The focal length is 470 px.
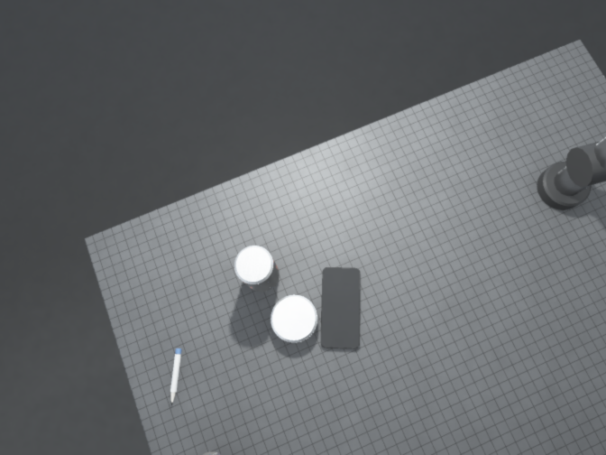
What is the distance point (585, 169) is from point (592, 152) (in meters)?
0.03

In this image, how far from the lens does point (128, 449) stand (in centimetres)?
163.6

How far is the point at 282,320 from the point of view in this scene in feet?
2.77

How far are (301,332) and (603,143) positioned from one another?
588mm

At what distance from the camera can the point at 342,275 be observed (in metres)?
0.89

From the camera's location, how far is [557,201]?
881 millimetres

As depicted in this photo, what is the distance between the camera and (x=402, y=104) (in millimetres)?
1918

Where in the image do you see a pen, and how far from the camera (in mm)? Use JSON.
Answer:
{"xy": [175, 374], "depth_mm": 853}

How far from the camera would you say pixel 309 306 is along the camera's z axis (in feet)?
2.79

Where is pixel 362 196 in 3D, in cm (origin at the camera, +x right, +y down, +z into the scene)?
(12.1, -6.2, 93.3)

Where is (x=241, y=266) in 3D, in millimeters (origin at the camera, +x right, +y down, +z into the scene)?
(-103, 66, 784)

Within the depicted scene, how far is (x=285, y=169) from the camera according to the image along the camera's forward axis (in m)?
0.95

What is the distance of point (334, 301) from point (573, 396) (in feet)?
1.51

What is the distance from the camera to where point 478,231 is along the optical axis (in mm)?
906

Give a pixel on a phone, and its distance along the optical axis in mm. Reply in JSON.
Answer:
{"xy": [340, 308], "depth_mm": 872}

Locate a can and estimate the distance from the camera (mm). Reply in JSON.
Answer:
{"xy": [294, 319], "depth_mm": 845}
